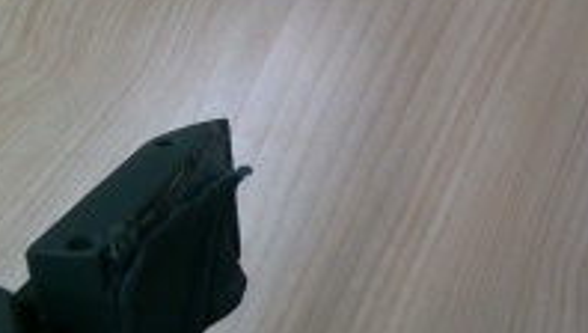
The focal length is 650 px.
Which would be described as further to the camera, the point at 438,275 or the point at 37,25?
the point at 37,25

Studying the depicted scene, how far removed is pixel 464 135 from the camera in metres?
0.183

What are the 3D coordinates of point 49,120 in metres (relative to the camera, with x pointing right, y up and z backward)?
(-0.064, 0.013, -0.188)

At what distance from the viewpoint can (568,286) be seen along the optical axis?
6.72 inches

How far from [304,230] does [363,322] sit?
0.096 ft

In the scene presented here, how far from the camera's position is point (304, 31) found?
0.631 ft

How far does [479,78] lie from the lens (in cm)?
18.7

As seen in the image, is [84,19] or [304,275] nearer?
[304,275]

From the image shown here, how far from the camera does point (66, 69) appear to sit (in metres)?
0.191

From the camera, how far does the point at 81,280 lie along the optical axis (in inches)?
2.66

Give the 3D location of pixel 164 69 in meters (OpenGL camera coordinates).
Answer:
(-0.035, 0.027, -0.190)

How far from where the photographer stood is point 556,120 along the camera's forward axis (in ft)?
0.600

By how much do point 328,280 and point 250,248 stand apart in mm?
22

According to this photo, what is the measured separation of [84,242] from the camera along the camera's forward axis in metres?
0.070

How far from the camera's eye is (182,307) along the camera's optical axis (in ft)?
0.271

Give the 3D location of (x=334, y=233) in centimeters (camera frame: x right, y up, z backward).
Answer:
(1.1, -1.8, -17.7)

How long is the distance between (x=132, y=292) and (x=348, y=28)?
0.137m

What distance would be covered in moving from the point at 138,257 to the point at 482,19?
0.496ft

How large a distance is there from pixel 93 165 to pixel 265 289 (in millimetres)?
57

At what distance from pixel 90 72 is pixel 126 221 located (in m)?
0.129
